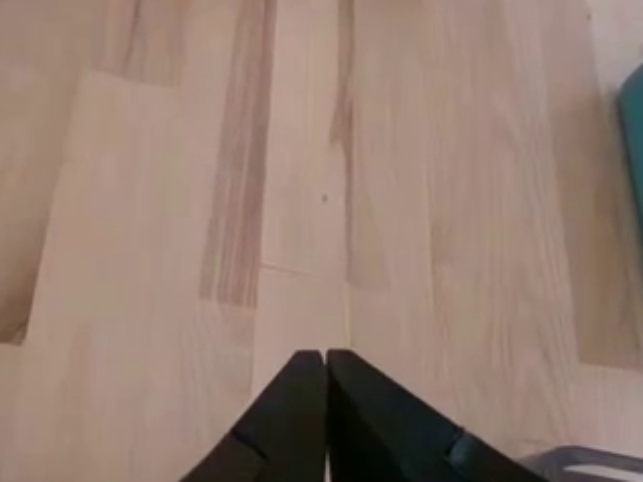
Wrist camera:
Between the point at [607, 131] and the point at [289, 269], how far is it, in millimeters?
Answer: Approximately 261 millimeters
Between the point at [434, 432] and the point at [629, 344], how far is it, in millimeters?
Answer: Approximately 354 millimeters
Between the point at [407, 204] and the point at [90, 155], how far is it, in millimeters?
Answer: Approximately 164 millimeters
